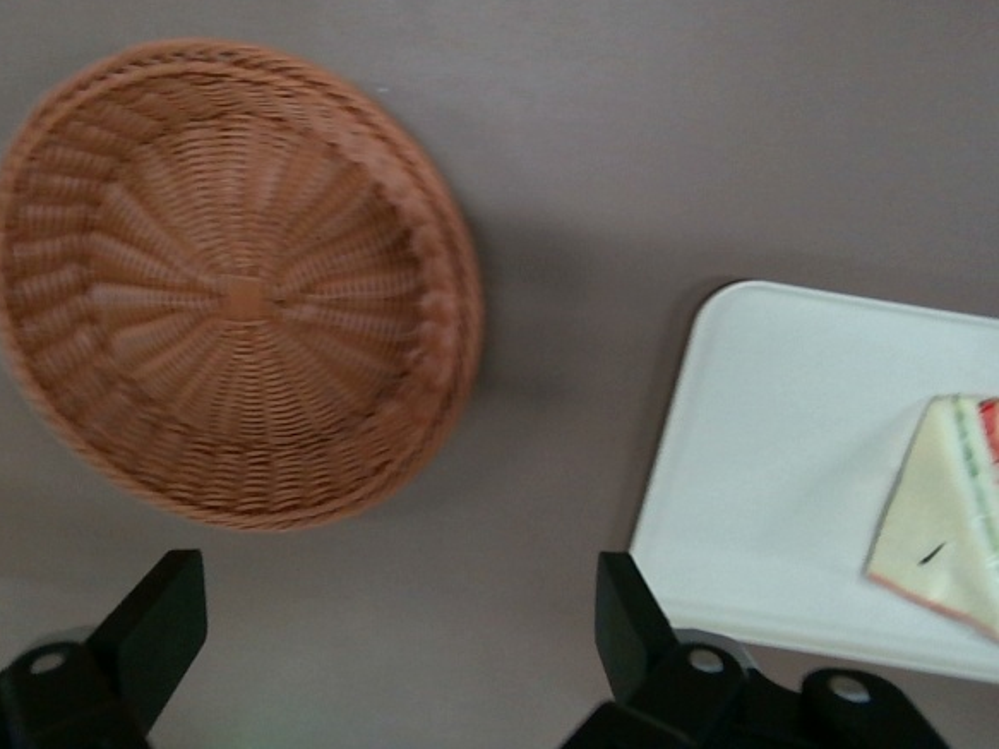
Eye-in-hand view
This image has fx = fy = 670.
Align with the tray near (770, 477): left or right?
right
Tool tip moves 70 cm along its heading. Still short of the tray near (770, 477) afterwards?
no
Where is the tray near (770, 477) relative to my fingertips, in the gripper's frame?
23.1 cm right, then 8.5 cm down, then 28.1 cm forward
